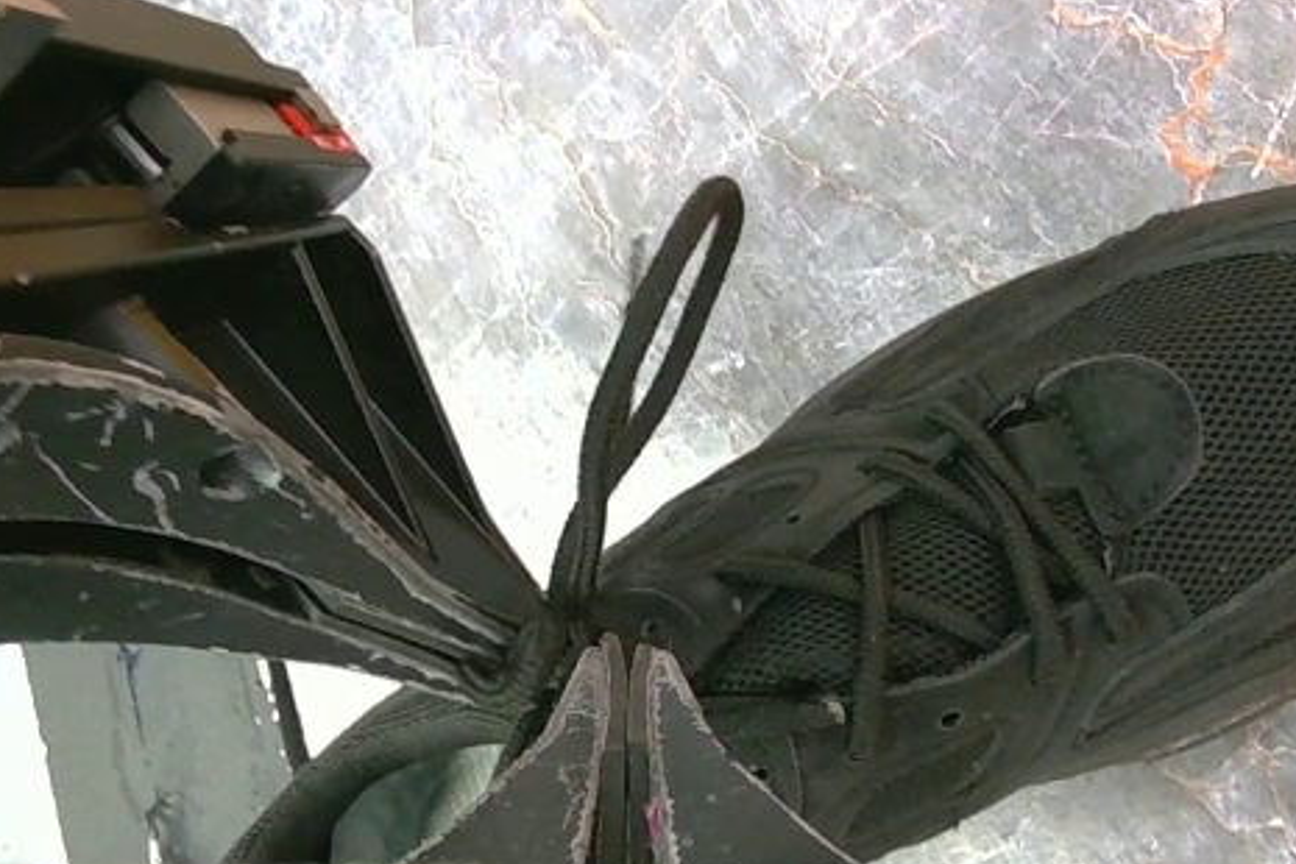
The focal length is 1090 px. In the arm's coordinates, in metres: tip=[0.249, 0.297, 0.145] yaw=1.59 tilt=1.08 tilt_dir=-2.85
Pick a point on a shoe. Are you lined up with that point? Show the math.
Shoe: pixel (1127, 497)
Spot straight below the gripper: (716, 679)
Error right in the image ~ 0.062 m
Error up in the image ~ 0.029 m
Image right, in the arm's axes = (cos(yaw), sin(yaw)) = (cos(1.59), sin(1.59)) = (-0.019, 1.000)
Image up, in the arm's axes = (-sin(yaw), cos(yaw)) = (-1.000, -0.019)
Move = error right * image right + error up * image up = 0.062 * (-0.019, 1.000) + 0.029 * (-1.000, -0.019) = (-0.030, 0.061) m
Goal = tip + move = (0.249, 0.297) + (-0.030, 0.061) = (0.219, 0.358) m
Length of the move = sqrt((-0.030)**2 + 0.061**2) = 0.068 m
Lined up (within 0.02 m)? 0.068 >= 0.02, so no
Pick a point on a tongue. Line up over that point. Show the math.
Tongue: pixel (1107, 438)
Spot straight below the gripper: (716, 679)
Error right in the image ~ 0.060 m
Error up in the image ~ 0.039 m
Image right, in the arm's axes = (cos(yaw), sin(yaw)) = (cos(1.59), sin(1.59)) = (-0.019, 1.000)
Image up, in the arm's axes = (-sin(yaw), cos(yaw)) = (-1.000, -0.019)
Move = error right * image right + error up * image up = 0.060 * (-0.019, 1.000) + 0.039 * (-1.000, -0.019) = (-0.040, 0.059) m
Goal = tip + move = (0.249, 0.297) + (-0.040, 0.059) = (0.209, 0.356) m
Length of the move = sqrt((-0.040)**2 + 0.059**2) = 0.071 m
Lined up before the move (within 0.02 m)? 0.071 >= 0.02, so no
